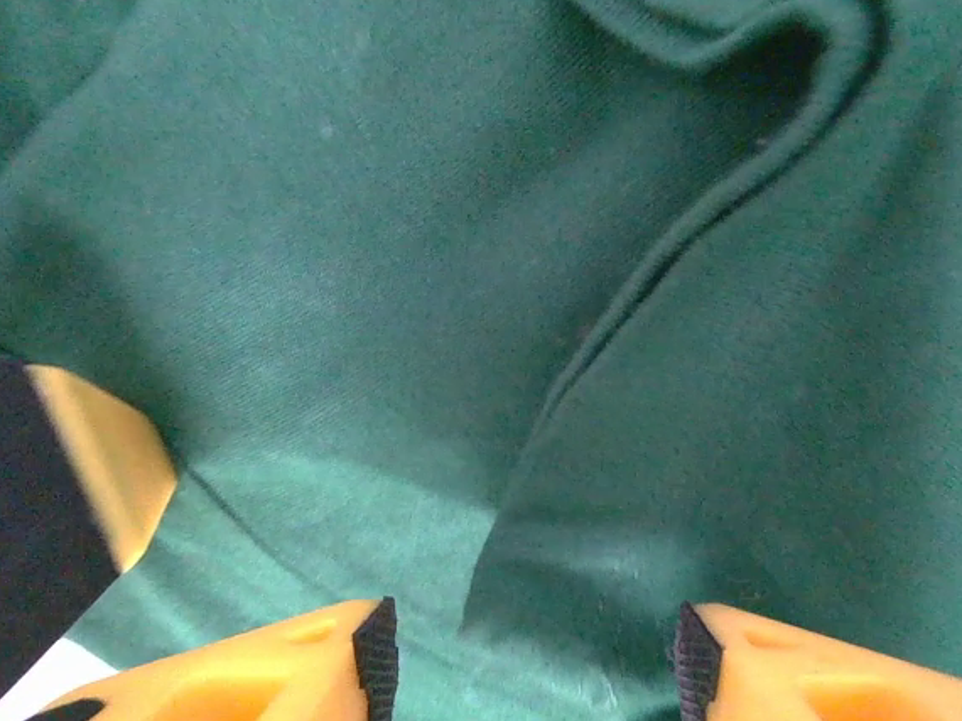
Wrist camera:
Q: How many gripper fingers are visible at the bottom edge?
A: Two gripper fingers are visible.
Q: What up/down adjustment of the end effector, in its own frame, centers it on the green cloth located at 329,245? Answer in centimeters. Format: JSON Count down as positive.
A: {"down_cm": -4.5}
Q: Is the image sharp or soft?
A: The image is rather soft and grainy.
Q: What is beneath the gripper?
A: Wrinkled green fabric
Q: Along the gripper's pointing direction, how far is the fingertip plane from the green cloth located at 329,245? Answer in centimeters. Format: JSON
A: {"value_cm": 4.1}
Q: Which way should the end effector shift to line up with the green cloth located at 329,245, left or right? Format: JSON
A: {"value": "left"}
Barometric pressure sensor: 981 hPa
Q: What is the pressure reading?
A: The pressure reading is 981 hPa.
